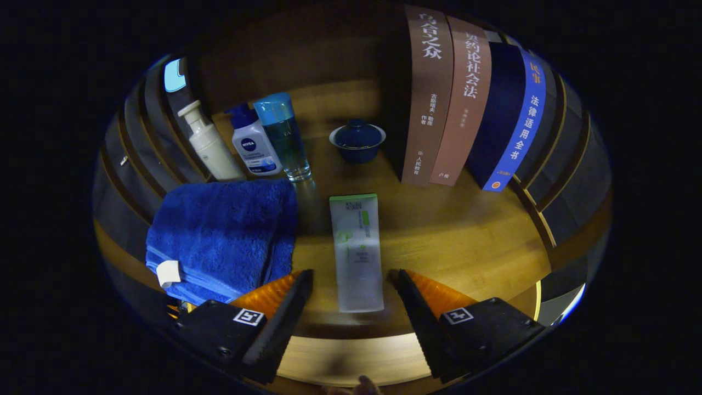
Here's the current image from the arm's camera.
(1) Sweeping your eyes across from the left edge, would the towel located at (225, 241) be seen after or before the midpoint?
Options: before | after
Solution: before
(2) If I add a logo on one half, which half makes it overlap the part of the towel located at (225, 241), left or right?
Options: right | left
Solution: left
